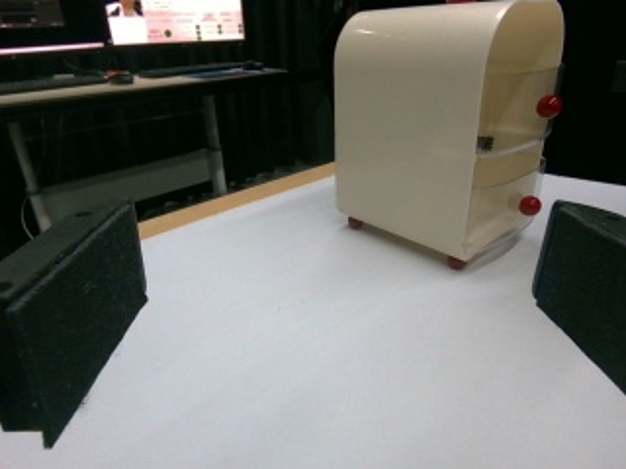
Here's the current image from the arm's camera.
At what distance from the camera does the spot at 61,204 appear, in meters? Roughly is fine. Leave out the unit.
1.59
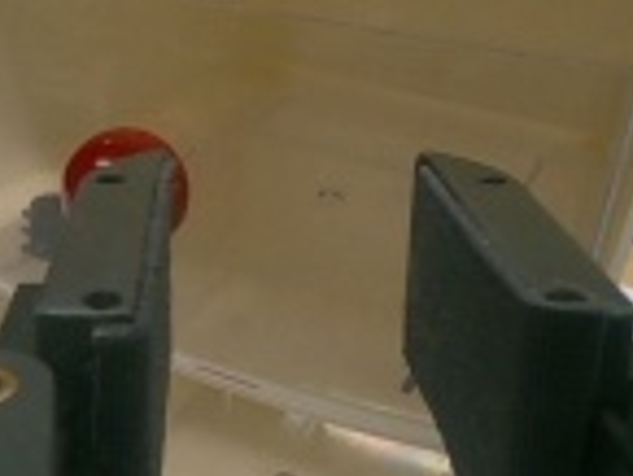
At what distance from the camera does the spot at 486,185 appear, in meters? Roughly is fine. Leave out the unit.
0.10
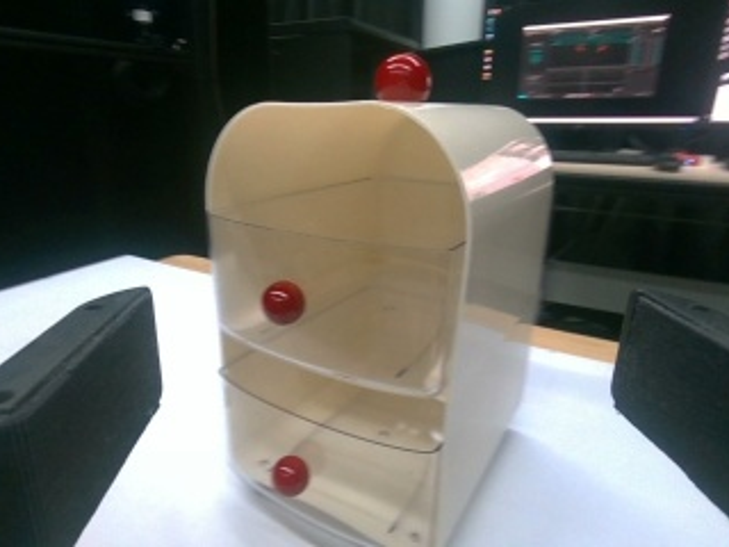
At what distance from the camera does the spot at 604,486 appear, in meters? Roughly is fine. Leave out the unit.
0.31
